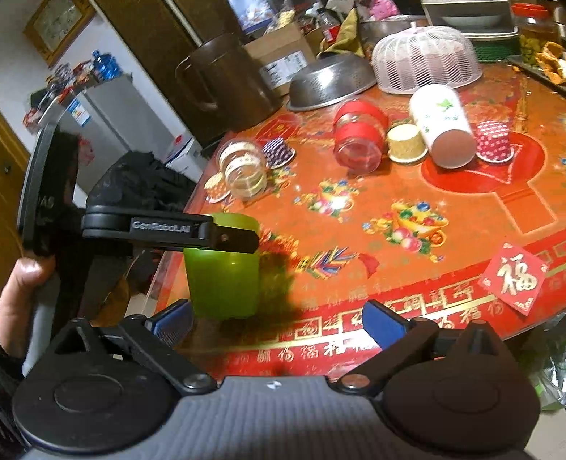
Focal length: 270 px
| the red flowered table at x=390, y=250 range from camera (inches) | 8 |
| deeper of the spot at x=297, y=97 and the spot at x=392, y=246 | spot at x=297, y=97 |
| the spot at x=260, y=263 camera distance (inches) | 11 |
| distance camera to the spot at x=88, y=132 (inches) | 43 |
